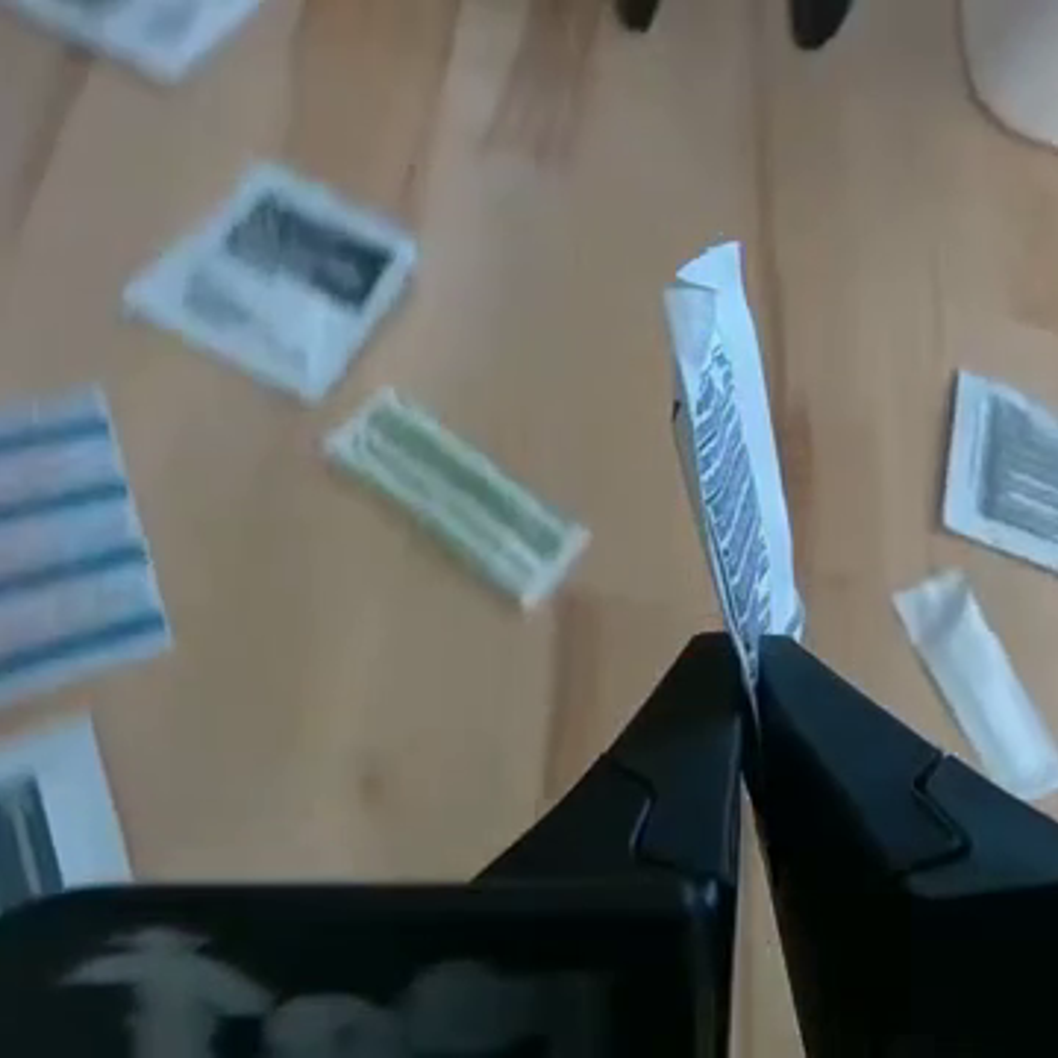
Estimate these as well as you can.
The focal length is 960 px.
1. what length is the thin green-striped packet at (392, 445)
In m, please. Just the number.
0.061
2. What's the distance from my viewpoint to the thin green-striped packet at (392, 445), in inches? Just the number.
8.7
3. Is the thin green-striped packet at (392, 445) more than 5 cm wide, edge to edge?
Nope.
